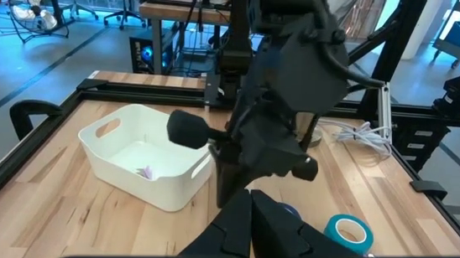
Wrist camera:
### Quick check: width of the white bin? In inches, please. Leave out the unit.
8.3

### Which is closer to where the photo was taken from, the blue tape roll at pixel column 344, row 222 or the white bin?
blue tape roll

